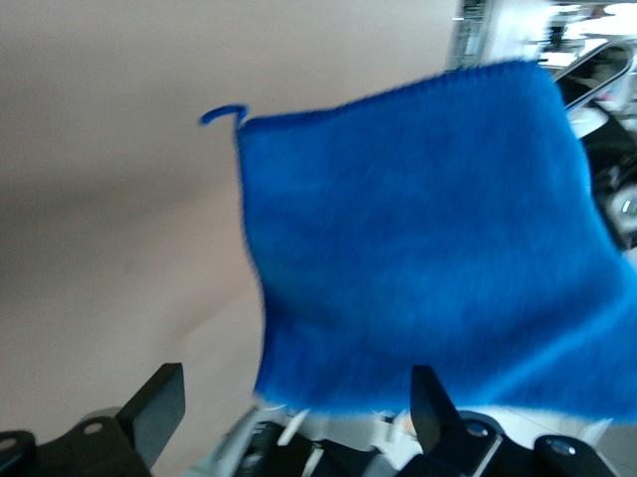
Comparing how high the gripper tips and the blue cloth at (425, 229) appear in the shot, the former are lower.
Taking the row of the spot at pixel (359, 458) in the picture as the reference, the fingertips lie above it.
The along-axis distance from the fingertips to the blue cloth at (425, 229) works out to 1 inch.
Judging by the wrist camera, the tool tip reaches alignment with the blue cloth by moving up.
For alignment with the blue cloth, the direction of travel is right.
